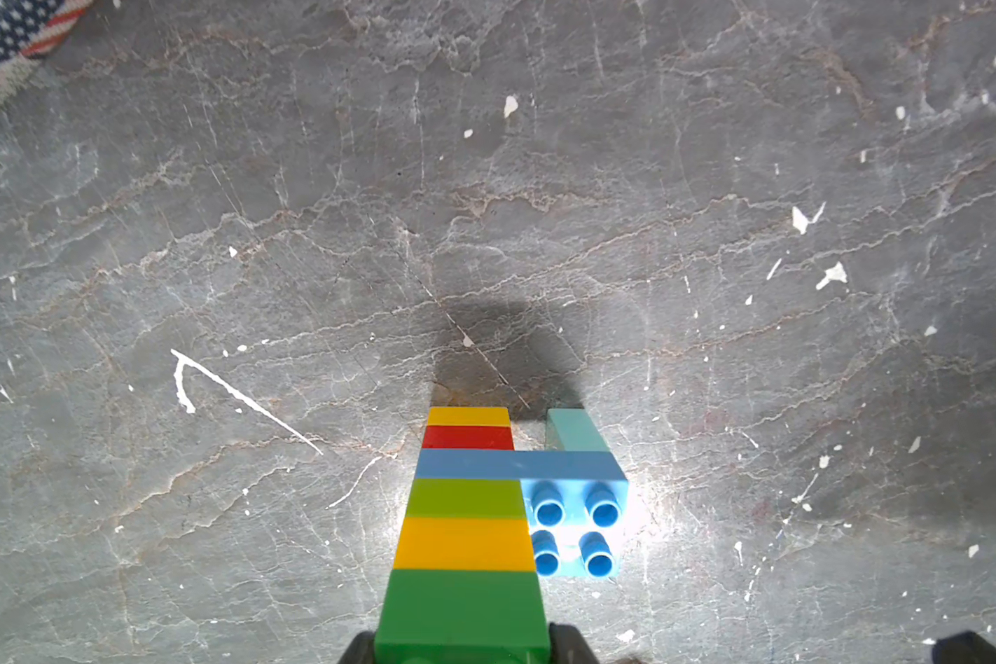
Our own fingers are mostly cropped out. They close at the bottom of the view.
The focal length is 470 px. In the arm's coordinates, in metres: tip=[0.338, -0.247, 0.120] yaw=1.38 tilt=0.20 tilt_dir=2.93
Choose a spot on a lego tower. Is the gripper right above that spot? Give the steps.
Lego tower: at (466, 538)
Where the gripper would land: (465, 660)
Offset right in the image ≈ 0.001 m
Offset up in the image ≈ 0.016 m
Image right, in the arm's axes = (cos(yaw), sin(yaw)) = (cos(1.38), sin(1.38)) = (0.190, 0.982)
Image up, in the arm's axes = (-sin(yaw), cos(yaw)) = (-0.982, 0.190)
Move = offset right × image right + offset up × image up = 0.001 × (0.190, 0.982) + 0.016 × (-0.982, 0.190) = (-0.016, 0.004) m
Target = tip + move = (0.338, -0.247) + (-0.016, 0.004) = (0.322, -0.243) m
Length of the move = √((-0.016)² + 0.004²) = 0.016 m
Lined up (within 0.02 m)? 0.016 < 0.02, so yes
